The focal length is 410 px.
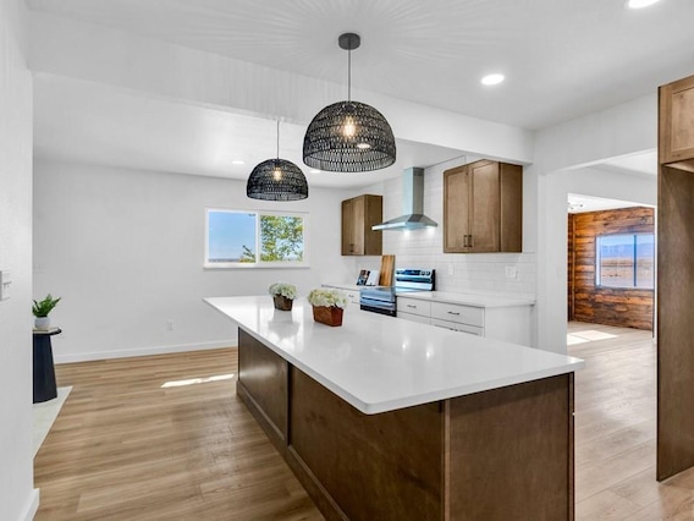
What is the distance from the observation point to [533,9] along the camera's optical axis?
2.05 m

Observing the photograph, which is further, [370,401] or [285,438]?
[285,438]

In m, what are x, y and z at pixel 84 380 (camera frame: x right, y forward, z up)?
(-2.71, 4.27, -1.24)

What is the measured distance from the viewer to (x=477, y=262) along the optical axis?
4600 mm

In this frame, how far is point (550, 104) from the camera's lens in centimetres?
327

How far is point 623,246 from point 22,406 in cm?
894

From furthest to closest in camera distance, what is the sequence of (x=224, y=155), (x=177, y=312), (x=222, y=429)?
(x=177, y=312)
(x=224, y=155)
(x=222, y=429)

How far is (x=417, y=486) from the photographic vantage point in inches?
58.0

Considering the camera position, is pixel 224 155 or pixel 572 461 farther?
pixel 224 155

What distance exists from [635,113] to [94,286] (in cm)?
590

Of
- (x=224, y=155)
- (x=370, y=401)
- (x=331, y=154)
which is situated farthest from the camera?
(x=224, y=155)

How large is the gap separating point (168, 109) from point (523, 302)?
3553 mm

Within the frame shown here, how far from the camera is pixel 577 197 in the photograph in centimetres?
517

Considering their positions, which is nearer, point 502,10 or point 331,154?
point 502,10

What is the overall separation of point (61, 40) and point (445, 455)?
268 centimetres

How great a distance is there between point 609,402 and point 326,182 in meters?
4.43

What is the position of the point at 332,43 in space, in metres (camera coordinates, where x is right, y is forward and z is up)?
(-0.08, 2.36, 1.24)

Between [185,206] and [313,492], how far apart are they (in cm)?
452

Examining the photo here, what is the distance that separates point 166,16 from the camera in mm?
2127

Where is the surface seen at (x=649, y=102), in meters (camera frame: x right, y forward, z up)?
(2.25, 3.05, 1.18)

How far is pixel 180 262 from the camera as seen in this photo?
18.5 ft

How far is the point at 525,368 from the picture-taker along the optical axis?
5.11 feet

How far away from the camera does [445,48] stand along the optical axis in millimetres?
2420
